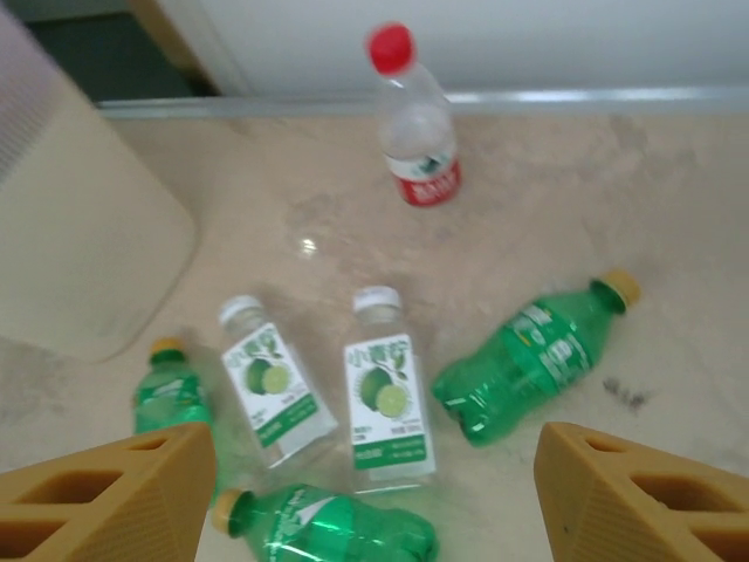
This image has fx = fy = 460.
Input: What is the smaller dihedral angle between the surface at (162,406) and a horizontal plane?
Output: around 16°
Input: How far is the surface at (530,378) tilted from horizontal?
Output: around 37°
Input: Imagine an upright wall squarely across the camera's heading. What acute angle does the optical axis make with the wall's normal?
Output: around 57°
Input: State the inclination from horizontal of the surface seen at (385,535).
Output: around 18°
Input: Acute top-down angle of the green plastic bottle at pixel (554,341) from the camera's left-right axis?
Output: around 31°
